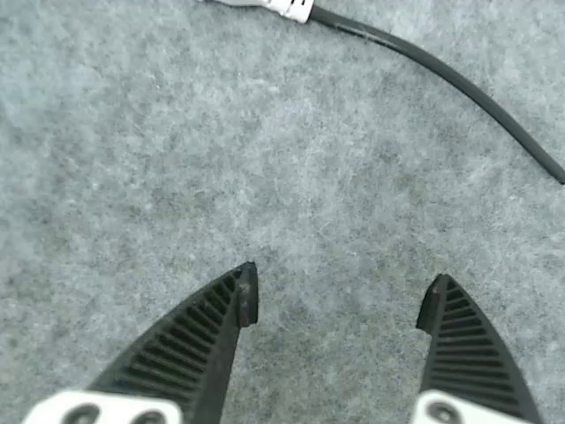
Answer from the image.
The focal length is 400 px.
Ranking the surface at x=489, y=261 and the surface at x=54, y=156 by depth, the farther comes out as the surface at x=489, y=261.
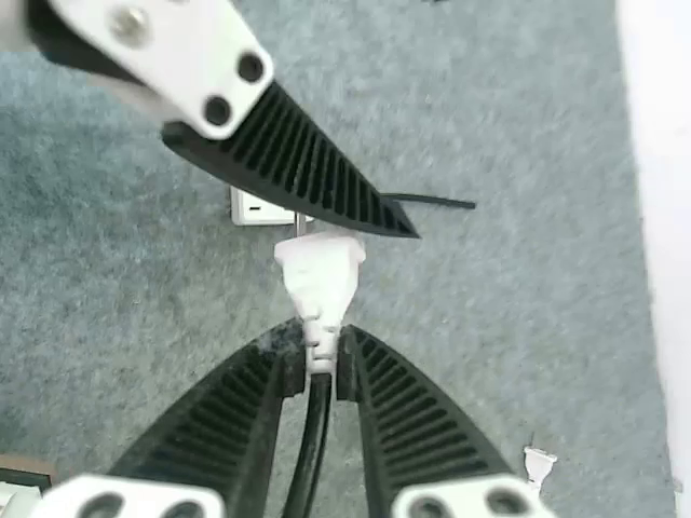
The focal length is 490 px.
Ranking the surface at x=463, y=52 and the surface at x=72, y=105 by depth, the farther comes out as the surface at x=463, y=52.
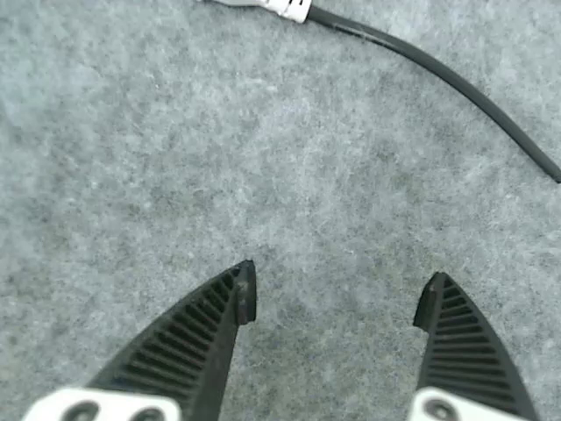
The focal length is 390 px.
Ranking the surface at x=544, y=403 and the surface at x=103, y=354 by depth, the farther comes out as the surface at x=544, y=403.
